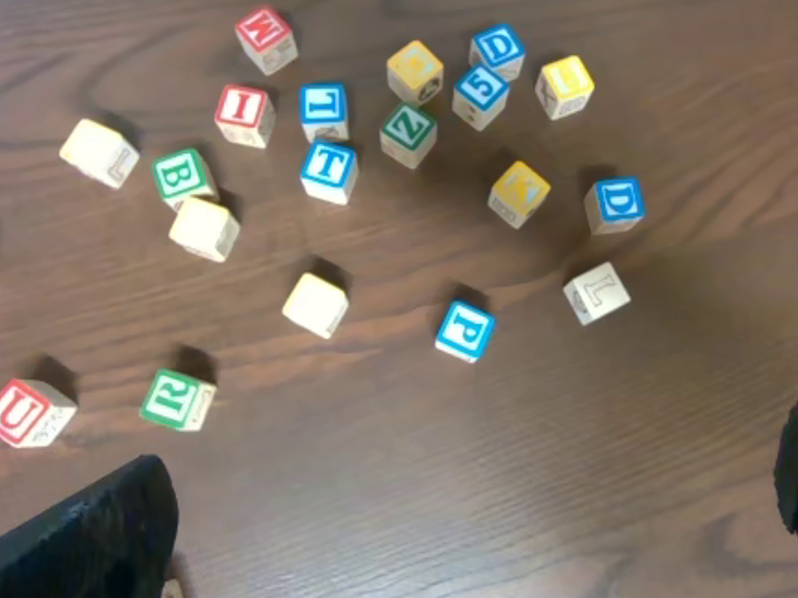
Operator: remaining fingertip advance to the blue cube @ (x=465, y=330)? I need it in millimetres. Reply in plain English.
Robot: Looking down the gripper's axis, the fingertips are behind the blue cube @ (x=465, y=330) by 268 mm.
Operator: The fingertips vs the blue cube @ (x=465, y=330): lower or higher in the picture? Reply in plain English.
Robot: In the picture, the fingertips appear lower than the blue cube @ (x=465, y=330).
